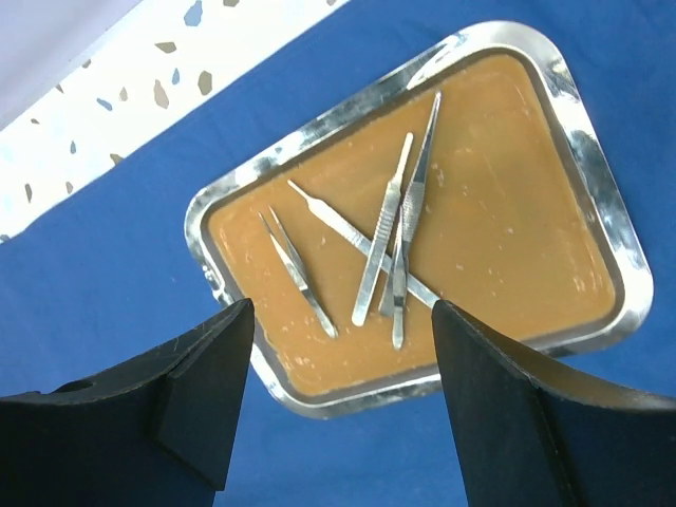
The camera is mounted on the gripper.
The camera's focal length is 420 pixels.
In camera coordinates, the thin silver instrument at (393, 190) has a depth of 24.8 centimeters.
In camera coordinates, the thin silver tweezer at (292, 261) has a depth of 28.8 centimeters.
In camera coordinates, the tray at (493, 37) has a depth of 20.5 centimeters.
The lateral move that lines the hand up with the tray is 7.5 centimeters to the right.
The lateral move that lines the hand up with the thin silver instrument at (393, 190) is 2.9 centimeters to the right.
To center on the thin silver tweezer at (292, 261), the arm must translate left.
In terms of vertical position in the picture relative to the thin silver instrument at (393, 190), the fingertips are further down.
